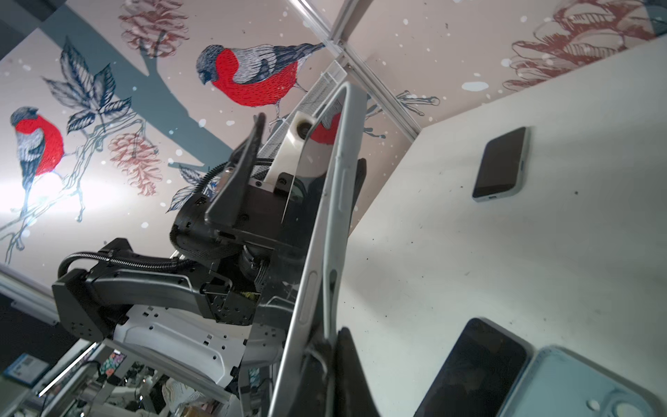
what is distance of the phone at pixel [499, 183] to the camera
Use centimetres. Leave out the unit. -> 39.2
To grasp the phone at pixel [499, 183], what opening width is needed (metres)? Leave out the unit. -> 0.083
